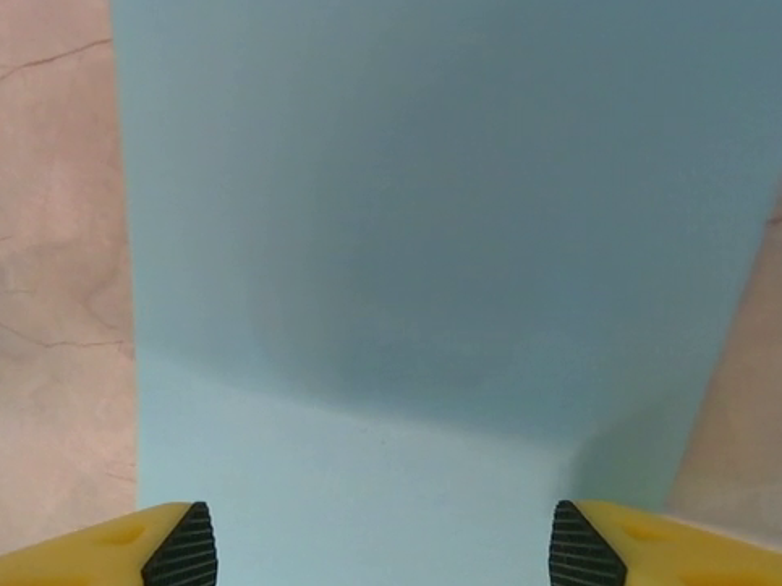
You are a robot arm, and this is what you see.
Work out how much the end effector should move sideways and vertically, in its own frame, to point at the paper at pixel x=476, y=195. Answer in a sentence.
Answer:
Move 0.013 m right and 0.046 m up.
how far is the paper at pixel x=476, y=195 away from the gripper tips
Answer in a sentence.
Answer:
I estimate 0.051 m.
